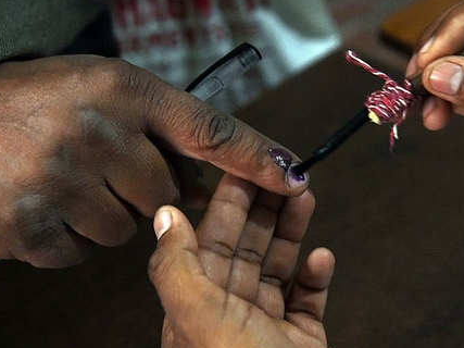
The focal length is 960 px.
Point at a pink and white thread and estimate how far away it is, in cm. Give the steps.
Pixel: (386, 98)
Endpoints: (351, 50), (397, 138)
Size in pixels = sqrt((397 - 351)**2 + (138 - 50)**2) = 99 px
Physical size ~ 4.1 cm
Depth = focal length * physical size / size in pixels = 960 * 4.1 / 99 = 39.8 cm
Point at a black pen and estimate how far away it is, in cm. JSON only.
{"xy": [202, 88], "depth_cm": 41.2}
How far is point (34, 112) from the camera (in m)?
0.37
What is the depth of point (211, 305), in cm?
34.5
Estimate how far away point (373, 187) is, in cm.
49.8
